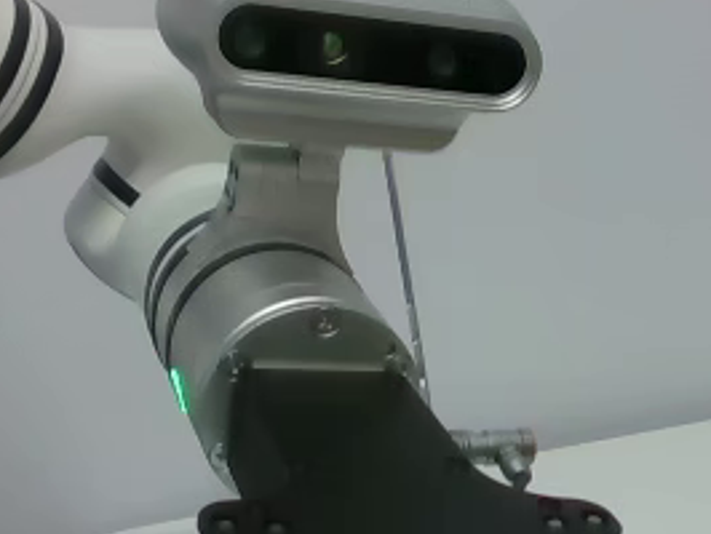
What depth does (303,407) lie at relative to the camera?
427mm

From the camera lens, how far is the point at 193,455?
2.758ft

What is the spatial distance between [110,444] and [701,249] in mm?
325

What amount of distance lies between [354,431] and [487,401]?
0.447m

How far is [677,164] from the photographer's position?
0.843m

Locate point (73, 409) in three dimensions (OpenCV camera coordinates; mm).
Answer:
(-143, 73, 833)

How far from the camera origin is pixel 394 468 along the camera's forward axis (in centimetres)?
40.1

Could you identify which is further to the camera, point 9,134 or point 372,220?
point 372,220

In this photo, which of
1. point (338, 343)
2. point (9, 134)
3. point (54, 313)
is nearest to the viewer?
point (338, 343)

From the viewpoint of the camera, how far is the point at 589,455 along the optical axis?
0.838 m

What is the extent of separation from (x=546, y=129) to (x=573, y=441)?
0.169 metres

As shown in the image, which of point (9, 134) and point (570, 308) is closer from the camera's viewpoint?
point (9, 134)

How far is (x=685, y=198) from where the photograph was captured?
846 mm

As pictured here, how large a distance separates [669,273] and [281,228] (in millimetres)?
393

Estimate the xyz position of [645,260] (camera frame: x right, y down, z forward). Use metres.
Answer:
(0.154, -0.004, 0.850)

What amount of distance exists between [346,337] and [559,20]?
0.409 meters

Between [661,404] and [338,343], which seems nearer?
[338,343]

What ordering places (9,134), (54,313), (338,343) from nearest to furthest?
1. (338,343)
2. (9,134)
3. (54,313)

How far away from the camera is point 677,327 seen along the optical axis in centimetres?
85.6

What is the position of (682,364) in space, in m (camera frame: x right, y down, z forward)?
(0.176, 0.052, 0.859)

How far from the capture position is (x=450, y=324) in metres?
0.850

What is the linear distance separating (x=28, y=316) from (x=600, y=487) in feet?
0.978

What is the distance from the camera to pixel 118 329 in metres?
0.829
